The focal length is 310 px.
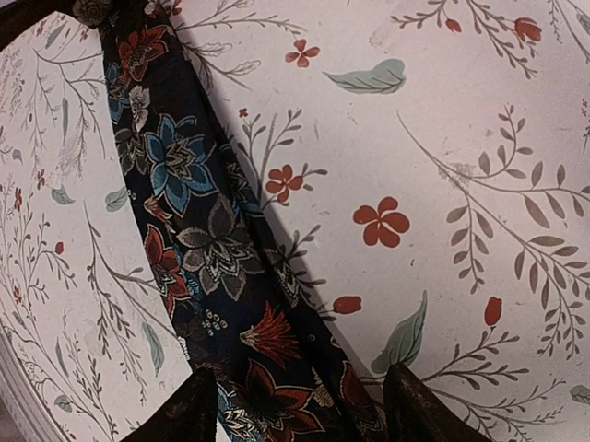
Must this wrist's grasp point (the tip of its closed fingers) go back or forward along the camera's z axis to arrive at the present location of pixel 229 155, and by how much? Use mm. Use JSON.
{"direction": "forward", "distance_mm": 20}

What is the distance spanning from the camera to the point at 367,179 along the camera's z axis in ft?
0.325

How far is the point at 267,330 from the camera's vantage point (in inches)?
3.81

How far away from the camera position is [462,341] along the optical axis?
8.8 centimetres

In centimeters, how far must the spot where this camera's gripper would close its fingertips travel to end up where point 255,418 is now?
2.7

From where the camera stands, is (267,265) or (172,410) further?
(267,265)

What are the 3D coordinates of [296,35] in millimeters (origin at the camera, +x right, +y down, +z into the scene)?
(0, -71, 107)

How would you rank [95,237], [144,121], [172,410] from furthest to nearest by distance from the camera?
[95,237] → [144,121] → [172,410]

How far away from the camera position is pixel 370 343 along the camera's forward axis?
0.098 meters

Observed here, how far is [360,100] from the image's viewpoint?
0.327 ft

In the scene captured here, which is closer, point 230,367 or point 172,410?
point 172,410

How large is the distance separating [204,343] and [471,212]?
0.102 m

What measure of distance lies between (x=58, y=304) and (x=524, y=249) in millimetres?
239

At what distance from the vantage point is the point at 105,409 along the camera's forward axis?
14.3 cm

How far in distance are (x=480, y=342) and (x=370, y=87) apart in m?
0.093

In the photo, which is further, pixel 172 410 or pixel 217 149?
pixel 217 149

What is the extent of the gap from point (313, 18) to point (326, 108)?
0.040 meters

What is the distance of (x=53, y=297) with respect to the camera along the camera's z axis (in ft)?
0.516

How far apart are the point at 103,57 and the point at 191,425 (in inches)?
6.87

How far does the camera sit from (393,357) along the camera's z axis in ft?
0.312

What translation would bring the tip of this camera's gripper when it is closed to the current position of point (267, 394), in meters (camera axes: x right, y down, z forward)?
(-0.011, 0.008, 0.002)

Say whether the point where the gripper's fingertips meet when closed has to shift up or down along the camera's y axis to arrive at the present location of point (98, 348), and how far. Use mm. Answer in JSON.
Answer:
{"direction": "down", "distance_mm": 20}

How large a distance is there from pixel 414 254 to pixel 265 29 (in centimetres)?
10.3

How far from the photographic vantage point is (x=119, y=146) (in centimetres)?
12.5

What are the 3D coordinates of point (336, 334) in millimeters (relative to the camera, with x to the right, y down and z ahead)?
(13, 39, 101)

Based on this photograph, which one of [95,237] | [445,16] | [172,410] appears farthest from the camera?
[95,237]

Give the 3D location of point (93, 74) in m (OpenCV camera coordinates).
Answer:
(-0.121, -0.086, 0.147)
